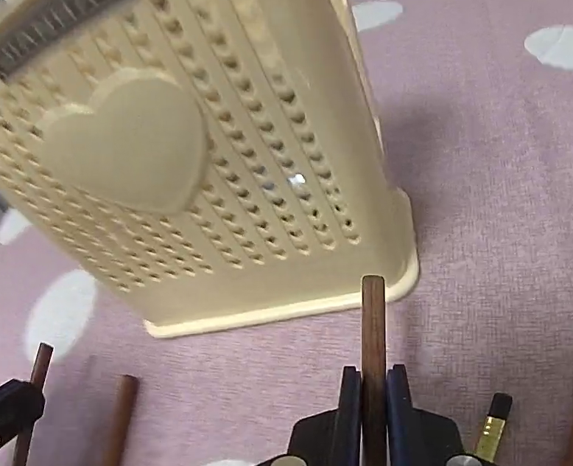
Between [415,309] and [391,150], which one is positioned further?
[391,150]

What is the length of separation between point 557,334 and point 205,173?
12.9 centimetres

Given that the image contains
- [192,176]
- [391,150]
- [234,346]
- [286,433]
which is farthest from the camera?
[391,150]

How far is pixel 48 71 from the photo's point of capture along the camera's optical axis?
0.344 feet

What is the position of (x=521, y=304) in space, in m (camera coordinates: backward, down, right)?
(-0.148, 0.026, 0.085)

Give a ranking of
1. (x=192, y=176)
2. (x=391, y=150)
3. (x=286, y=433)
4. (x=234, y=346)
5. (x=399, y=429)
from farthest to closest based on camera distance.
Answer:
1. (x=391, y=150)
2. (x=234, y=346)
3. (x=286, y=433)
4. (x=192, y=176)
5. (x=399, y=429)

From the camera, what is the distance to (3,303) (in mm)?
311

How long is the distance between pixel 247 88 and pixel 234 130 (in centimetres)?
1.4

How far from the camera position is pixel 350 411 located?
9.4cm

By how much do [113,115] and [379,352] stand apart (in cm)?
9.9

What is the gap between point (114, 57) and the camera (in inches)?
4.00

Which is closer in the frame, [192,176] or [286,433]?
[192,176]

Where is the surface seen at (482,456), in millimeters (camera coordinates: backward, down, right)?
(-115, 67, 57)

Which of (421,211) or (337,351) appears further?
(421,211)

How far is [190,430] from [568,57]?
0.981ft

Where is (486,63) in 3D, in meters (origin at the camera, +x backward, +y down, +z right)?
(-0.258, -0.112, 0.124)

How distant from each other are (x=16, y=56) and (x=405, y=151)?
7.37 inches

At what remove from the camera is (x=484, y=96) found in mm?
236

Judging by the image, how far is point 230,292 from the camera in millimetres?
180

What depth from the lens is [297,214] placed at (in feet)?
0.47

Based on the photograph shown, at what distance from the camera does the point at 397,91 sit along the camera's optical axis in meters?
0.27

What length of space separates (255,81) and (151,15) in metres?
0.03

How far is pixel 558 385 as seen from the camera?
123 mm
